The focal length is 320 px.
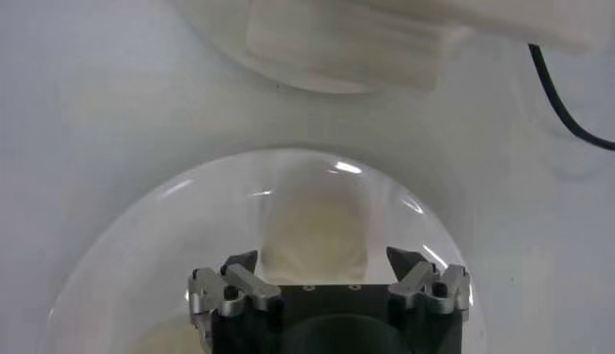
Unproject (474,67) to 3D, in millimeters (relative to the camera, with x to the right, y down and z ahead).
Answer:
(150, -105, 288)

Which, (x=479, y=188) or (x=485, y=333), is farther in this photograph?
(x=479, y=188)

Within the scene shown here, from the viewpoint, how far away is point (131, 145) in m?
0.23

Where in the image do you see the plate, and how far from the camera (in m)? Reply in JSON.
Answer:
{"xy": [143, 260], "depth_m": 0.210}

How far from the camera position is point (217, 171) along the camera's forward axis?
8.45 inches

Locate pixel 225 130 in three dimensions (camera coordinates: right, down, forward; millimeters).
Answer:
(-65, -40, 242)

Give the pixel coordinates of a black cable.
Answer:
[560, 110]

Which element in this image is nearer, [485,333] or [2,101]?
[2,101]

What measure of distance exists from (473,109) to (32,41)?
1.148 ft

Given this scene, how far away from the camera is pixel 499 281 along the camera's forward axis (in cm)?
28.2

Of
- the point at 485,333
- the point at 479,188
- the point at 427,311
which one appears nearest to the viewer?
the point at 427,311

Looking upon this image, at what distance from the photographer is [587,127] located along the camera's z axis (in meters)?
0.31

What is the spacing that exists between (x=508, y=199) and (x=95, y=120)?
347mm

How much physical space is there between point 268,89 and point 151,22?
0.10 meters

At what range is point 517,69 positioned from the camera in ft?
0.97

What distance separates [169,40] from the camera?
0.24 m

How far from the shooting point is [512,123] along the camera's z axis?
0.29 metres

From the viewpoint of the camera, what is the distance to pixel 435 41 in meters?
0.27

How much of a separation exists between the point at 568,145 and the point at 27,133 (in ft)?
1.49
